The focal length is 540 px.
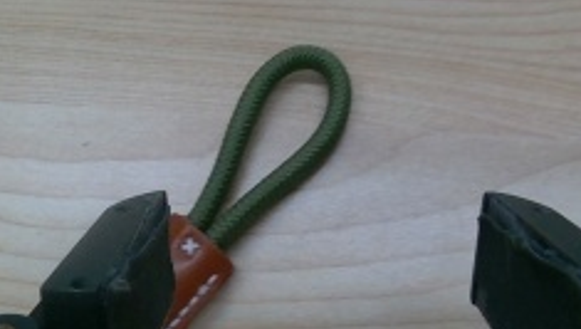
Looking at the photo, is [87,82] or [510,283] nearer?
[510,283]

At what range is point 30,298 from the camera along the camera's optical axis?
15.3 cm

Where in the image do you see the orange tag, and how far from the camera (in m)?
(189,275), 0.140 m

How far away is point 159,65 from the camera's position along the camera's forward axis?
17.5 cm

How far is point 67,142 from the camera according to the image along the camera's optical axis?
6.64 inches

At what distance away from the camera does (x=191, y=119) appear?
0.167 metres

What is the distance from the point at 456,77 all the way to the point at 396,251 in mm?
56

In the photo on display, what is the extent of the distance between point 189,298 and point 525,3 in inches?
5.28

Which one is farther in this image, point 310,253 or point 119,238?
point 310,253

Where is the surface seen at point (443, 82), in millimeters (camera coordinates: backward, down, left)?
(-164, -24, -46)

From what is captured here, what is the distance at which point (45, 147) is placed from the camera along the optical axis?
0.554 feet

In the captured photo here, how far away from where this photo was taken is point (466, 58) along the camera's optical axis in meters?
0.166

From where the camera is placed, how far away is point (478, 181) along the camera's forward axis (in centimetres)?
15.3

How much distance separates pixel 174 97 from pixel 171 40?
0.067 ft

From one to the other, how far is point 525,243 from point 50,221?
0.134 meters

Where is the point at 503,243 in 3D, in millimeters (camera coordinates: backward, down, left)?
(-89, 13, -35)

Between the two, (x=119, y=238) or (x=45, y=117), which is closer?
(x=119, y=238)

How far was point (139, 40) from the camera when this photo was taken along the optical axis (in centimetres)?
17.8
